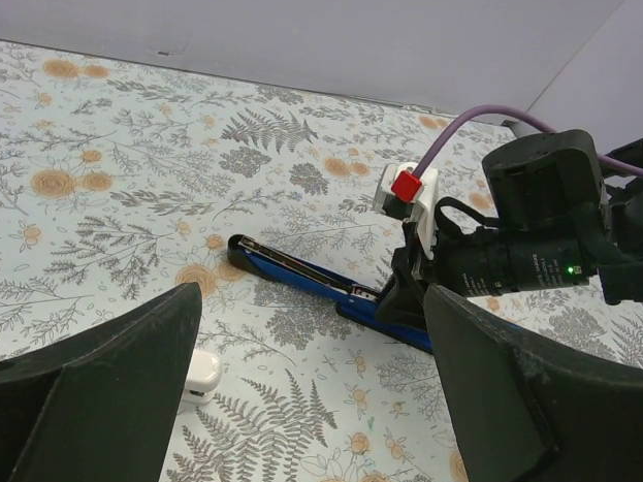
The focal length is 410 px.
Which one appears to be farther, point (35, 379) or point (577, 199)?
point (577, 199)

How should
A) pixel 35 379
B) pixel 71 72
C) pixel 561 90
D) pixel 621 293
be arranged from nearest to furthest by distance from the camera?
pixel 35 379 < pixel 621 293 < pixel 71 72 < pixel 561 90

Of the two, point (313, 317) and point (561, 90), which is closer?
point (313, 317)

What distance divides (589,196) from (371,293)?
0.227 m

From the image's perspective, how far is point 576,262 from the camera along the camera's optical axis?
0.294 meters

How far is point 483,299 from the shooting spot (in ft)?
1.788

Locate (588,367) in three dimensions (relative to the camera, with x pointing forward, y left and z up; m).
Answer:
(0.074, -0.049, -0.023)

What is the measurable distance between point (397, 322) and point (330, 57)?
0.489 meters

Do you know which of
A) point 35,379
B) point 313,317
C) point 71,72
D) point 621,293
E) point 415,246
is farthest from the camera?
point 71,72

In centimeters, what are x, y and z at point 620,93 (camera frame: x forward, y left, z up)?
(76.3, -56.4, 27.8)

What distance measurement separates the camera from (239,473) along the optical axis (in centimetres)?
31.9

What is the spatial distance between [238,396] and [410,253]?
19.5 cm

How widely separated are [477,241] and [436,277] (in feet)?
0.149

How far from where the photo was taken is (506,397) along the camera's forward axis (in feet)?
0.283

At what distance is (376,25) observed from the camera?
0.672 meters

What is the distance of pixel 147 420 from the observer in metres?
0.102

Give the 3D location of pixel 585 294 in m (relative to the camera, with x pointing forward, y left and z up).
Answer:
(0.640, -0.420, -0.085)

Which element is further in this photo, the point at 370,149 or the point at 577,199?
the point at 370,149

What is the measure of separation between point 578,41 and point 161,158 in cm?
83.6

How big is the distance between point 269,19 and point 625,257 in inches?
22.40

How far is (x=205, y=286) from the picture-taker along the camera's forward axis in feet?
1.339

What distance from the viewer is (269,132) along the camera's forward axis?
0.595 meters

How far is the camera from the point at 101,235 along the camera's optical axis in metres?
0.399
